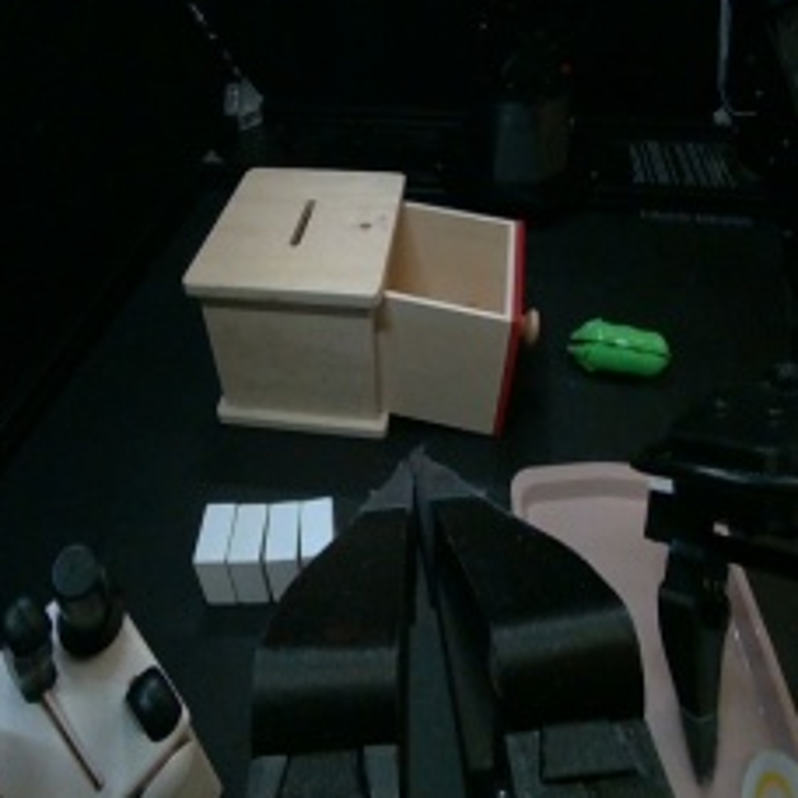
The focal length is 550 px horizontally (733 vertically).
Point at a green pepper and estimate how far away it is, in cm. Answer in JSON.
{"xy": [596, 344], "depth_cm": 51.8}
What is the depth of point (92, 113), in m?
0.674
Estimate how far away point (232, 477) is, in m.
0.467
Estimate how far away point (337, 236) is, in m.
0.461
